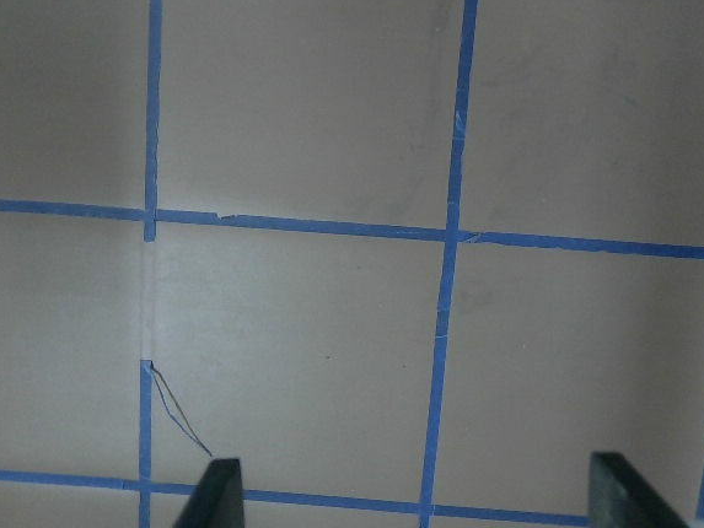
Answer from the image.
Camera distance of point (227,57)? (Unit: centimetres) No need to be exact. Reply in plain English.

In camera coordinates, point (227,57) has a depth of 45 cm.

Point (546,243) to point (207,6), how far? (Unit: centimetres) No need to be exact. Reply in plain English.

In the real scene, point (546,243) and point (207,6) are separated by 33 cm, point to point.

Depth to point (265,456), please. (Unit: centimetres) No need to be exact. Reply in plain English.

The camera is separated from point (265,456) by 50 cm.

I want to know how far point (468,219) is from the camera. (Unit: centimetres) No need to be exact. Reply in plain English.

Judging by eye, point (468,219) is 46 cm from the camera.

How far is point (596,326) from point (468,219)? (Unit: centimetres) No need to be exact. Reply in plain English.

A straight line from point (596,326) to point (468,219) would be 14 cm long.

depth of point (546,243)
(Unit: centimetres) No need to be exact. Reply in plain English.

The camera sees point (546,243) at a depth of 46 cm.

Depth of point (207,6) from the viewer? (Unit: centimetres) No need to be exact. Reply in plain English.

The image puts point (207,6) at a depth of 44 cm.

